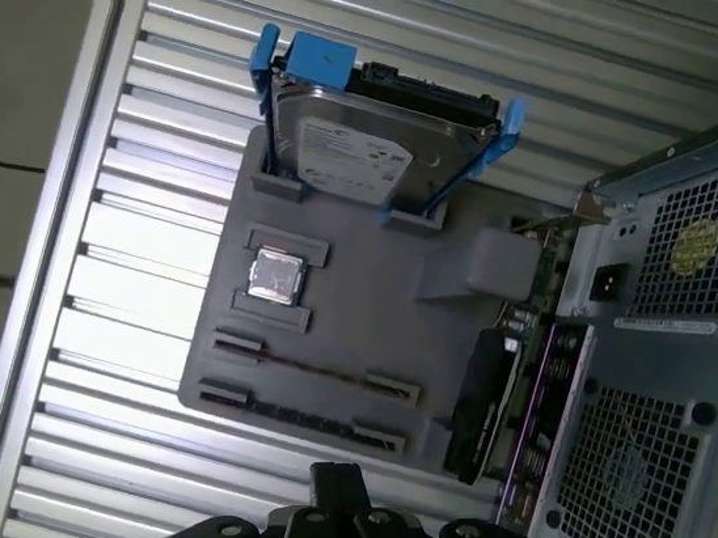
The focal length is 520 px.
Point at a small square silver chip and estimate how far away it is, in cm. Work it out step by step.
Position in the image: (277, 271)
Edge pixels: (251, 269), (300, 283)
Size in the image = sqrt((300 - 251)**2 + (283 - 269)**2) = 51 px
Physical size ~ 3.4 cm
Depth = focal length * physical size / size in the image = 520 * 3.4 / 51 = 34.7 cm
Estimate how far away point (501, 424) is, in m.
0.293
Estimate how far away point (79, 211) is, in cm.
36.5
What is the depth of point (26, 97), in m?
1.119
